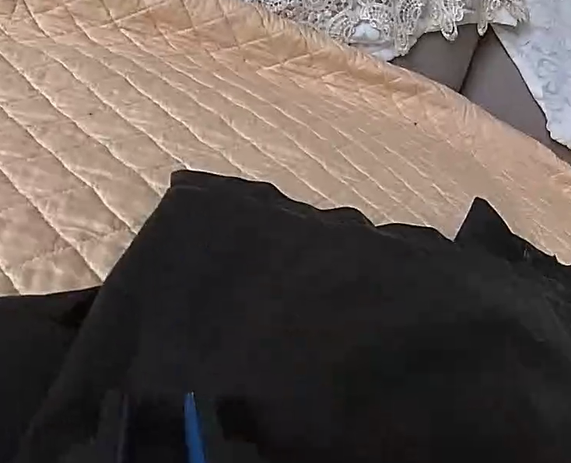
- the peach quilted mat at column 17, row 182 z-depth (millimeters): 182
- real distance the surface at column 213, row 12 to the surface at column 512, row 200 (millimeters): 339
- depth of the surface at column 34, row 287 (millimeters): 144
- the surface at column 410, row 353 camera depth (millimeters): 159
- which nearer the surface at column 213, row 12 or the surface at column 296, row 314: surface at column 296, row 314
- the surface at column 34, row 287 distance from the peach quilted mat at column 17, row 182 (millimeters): 64
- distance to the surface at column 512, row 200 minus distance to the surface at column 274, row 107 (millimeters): 116
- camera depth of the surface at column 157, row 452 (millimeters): 101
